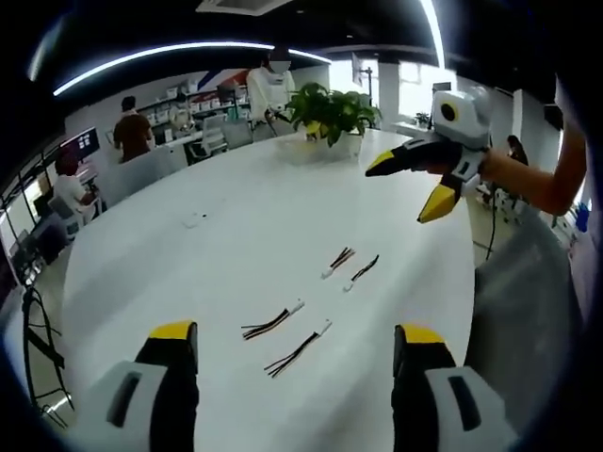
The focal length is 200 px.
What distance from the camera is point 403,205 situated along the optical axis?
453 mm

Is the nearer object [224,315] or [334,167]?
[224,315]

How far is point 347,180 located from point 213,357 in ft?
1.83

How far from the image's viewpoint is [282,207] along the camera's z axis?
1.521 ft

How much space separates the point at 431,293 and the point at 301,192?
39.5cm

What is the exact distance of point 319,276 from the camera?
293 mm

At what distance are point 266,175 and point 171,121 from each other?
4060mm

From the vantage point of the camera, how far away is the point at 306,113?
63.7 cm

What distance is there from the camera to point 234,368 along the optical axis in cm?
18.1

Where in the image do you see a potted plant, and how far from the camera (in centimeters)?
(330, 113), 61.1 centimeters

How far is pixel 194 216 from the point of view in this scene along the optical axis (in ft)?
1.50

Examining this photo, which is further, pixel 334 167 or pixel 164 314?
pixel 334 167

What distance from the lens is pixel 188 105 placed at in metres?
3.75

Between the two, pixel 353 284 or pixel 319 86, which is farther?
pixel 319 86

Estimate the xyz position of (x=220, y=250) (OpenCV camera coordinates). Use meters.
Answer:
(-0.150, 0.032, 0.351)

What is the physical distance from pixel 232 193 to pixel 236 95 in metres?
3.72

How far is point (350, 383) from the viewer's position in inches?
6.45

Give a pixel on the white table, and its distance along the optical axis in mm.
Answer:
(236, 207), 477 mm

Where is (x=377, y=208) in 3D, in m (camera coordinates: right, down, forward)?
(0.181, -0.058, 0.443)
